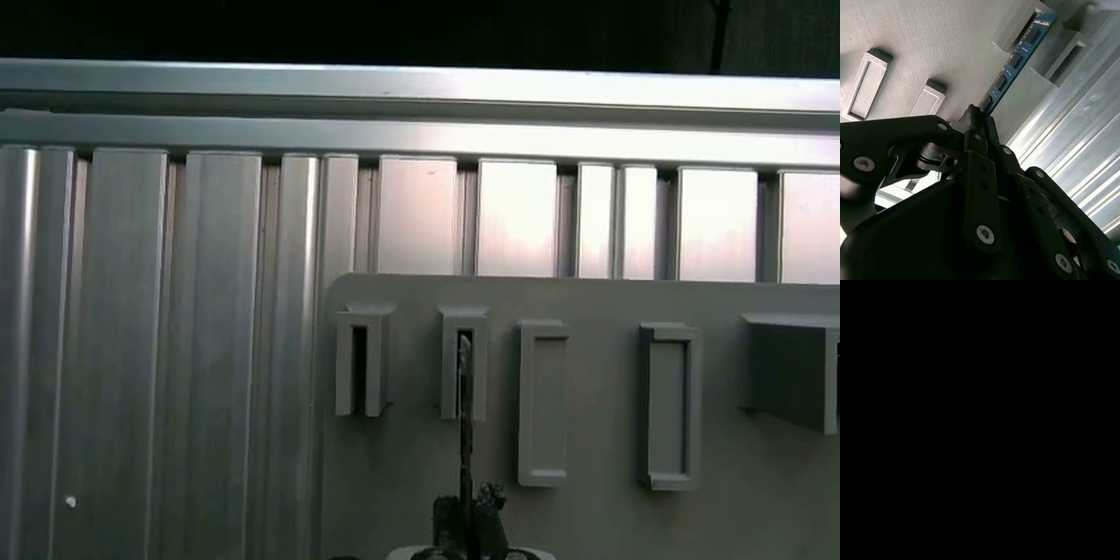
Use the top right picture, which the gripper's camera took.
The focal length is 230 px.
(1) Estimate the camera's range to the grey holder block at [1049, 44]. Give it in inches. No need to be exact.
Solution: Approximately 7 in.
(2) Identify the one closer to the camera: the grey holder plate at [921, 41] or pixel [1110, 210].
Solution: The grey holder plate at [921, 41] is closest.
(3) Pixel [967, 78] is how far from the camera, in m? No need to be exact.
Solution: I'd say 0.18 m.
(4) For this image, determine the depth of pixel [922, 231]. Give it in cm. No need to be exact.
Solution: Around 6 cm.
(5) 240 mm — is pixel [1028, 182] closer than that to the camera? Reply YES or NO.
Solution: YES.
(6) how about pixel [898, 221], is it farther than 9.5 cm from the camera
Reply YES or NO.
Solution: NO.
